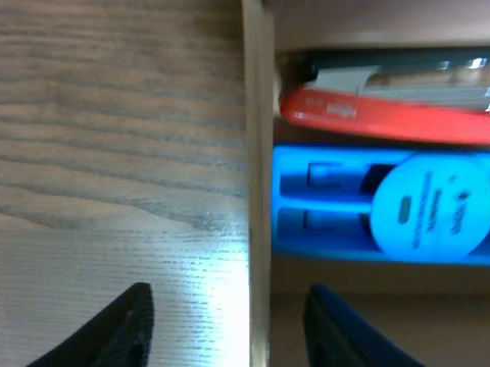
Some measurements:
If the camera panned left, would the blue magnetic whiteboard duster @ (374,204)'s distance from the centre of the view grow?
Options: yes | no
yes
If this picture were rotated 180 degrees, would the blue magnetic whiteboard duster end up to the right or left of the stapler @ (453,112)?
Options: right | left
right
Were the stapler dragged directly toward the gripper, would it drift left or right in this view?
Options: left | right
left
